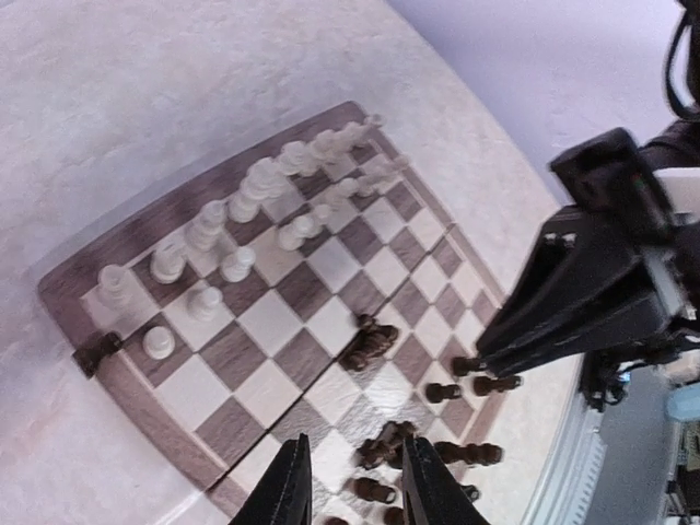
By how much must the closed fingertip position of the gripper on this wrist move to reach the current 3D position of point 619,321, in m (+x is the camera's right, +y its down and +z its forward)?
(0.102, -0.028, 0.029)

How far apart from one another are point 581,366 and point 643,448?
287 mm

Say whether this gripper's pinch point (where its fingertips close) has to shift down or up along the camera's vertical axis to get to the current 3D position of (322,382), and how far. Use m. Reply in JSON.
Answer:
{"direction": "down", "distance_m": 0.021}

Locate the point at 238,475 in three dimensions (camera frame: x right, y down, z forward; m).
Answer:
(-0.061, 0.115, 0.182)

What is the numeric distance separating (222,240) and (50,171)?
133 mm

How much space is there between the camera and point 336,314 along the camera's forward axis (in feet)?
0.808

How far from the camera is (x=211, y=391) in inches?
7.54

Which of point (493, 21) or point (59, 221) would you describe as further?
point (493, 21)

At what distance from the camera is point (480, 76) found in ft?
1.780

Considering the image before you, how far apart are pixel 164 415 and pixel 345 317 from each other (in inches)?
5.00

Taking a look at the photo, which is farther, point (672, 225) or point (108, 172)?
point (108, 172)

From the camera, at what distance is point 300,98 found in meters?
0.326

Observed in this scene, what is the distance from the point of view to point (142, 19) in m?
0.265

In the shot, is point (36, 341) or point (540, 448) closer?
point (36, 341)

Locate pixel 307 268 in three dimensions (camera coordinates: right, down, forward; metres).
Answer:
(-0.028, 0.003, 0.247)

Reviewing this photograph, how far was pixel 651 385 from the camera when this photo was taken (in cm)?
56.4

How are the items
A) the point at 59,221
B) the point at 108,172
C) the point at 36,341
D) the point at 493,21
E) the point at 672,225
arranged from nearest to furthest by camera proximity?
the point at 672,225 < the point at 36,341 < the point at 59,221 < the point at 108,172 < the point at 493,21

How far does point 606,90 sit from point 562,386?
0.425 metres

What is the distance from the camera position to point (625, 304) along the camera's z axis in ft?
0.398

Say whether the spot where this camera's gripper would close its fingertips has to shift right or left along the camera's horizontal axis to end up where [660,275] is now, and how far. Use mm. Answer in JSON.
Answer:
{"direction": "right", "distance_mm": 117}

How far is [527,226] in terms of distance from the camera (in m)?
0.459

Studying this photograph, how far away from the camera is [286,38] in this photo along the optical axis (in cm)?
34.5

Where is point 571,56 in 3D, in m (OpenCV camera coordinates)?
(0.321, -0.302, 0.445)

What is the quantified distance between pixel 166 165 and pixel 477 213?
12.32 inches

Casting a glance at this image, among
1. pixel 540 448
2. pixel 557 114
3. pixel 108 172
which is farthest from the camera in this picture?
pixel 557 114

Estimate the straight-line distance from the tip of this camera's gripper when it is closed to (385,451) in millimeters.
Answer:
141

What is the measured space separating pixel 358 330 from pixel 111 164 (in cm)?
20.3
